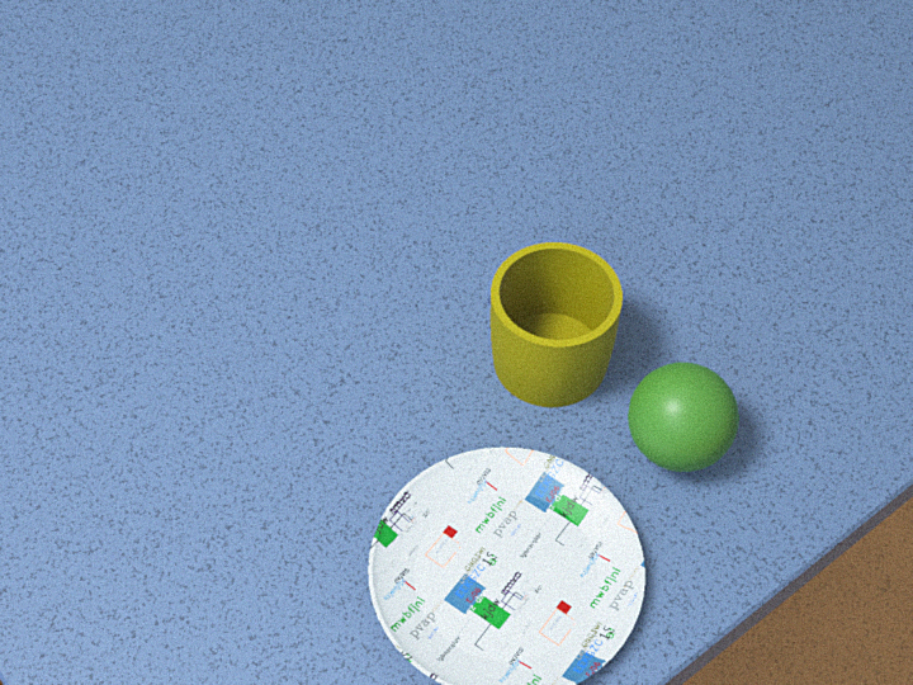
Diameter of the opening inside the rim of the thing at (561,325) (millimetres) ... 59 millimetres
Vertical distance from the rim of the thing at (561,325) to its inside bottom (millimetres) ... 55 millimetres
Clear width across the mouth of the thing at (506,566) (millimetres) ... 131 millimetres
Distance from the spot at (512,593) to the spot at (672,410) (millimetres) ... 118 millimetres
